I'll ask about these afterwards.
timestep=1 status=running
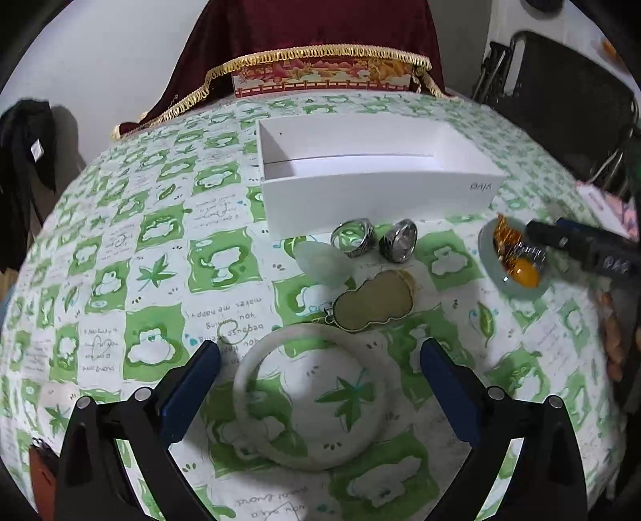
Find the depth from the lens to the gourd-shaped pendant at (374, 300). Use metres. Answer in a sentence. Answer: The camera sees the gourd-shaped pendant at (374, 300) at a depth of 0.13 m.
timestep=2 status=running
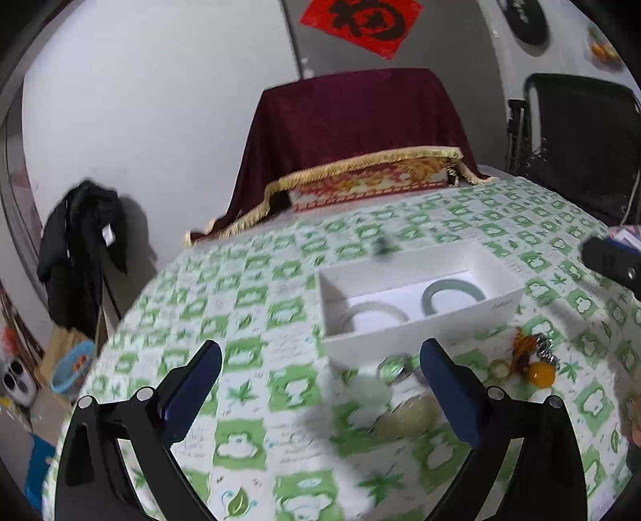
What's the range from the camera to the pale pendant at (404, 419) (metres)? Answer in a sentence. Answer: The camera sees the pale pendant at (404, 419) at a depth of 0.14 m.
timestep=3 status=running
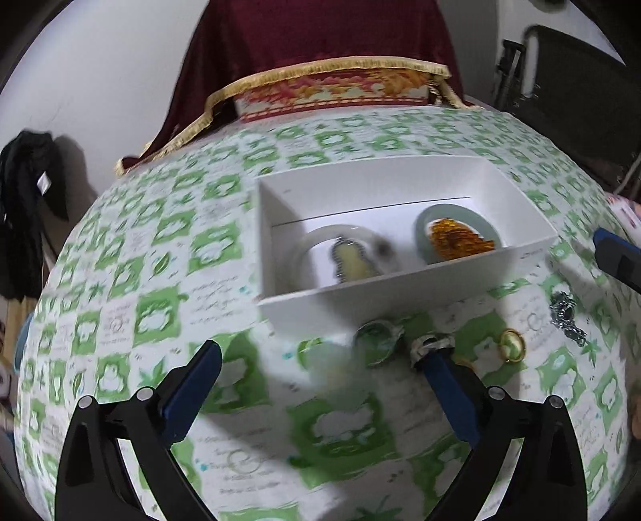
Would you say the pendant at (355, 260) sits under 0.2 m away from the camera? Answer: Yes
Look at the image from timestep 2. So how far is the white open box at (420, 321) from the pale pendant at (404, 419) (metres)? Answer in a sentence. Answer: The distance of the white open box at (420, 321) from the pale pendant at (404, 419) is about 0.07 m.
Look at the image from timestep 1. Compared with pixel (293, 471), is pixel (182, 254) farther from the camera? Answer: Yes
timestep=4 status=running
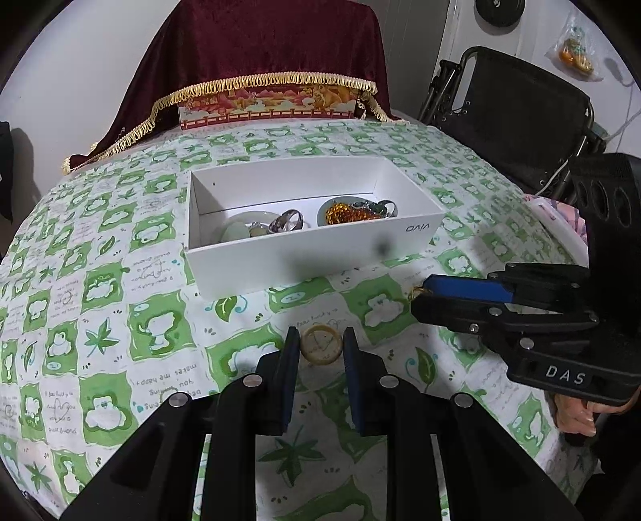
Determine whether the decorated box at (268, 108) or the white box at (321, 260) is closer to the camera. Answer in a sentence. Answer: Comparing how far the decorated box at (268, 108) and the white box at (321, 260) are from the camera, the nearer is the white box.
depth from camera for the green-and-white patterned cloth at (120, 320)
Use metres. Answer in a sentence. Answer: From the viewpoint of this photo, the green-and-white patterned cloth at (120, 320) is 0.12 m away.
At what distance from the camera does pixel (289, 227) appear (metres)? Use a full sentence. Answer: The distance from the camera to pixel (289, 227) comes out to 0.19 m.
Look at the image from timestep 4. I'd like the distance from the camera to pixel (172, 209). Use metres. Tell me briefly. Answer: Pixel (172, 209) sits 0.19 m from the camera.
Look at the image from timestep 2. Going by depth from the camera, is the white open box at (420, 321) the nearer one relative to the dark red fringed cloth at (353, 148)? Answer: Yes
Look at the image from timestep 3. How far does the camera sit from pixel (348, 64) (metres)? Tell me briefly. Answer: In camera coordinates, pixel (348, 64) has a depth of 0.33 m.
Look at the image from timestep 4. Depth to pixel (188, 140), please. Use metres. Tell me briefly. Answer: From the lens, pixel (188, 140) is about 0.30 m away.
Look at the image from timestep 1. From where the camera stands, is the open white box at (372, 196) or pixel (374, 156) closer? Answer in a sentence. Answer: Comparing the open white box at (372, 196) and pixel (374, 156), the smaller distance from the camera belongs to the open white box at (372, 196).
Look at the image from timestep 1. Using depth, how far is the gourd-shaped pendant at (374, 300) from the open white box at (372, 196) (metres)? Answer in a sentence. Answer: Going straight from the gourd-shaped pendant at (374, 300) to the open white box at (372, 196) covers 0.06 m.
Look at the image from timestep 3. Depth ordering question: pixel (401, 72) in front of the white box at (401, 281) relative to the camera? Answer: No
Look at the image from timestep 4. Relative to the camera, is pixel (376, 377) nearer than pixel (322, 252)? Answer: Yes
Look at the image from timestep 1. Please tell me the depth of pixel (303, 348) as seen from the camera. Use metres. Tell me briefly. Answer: Measured from the camera, pixel (303, 348) is 0.11 m away.
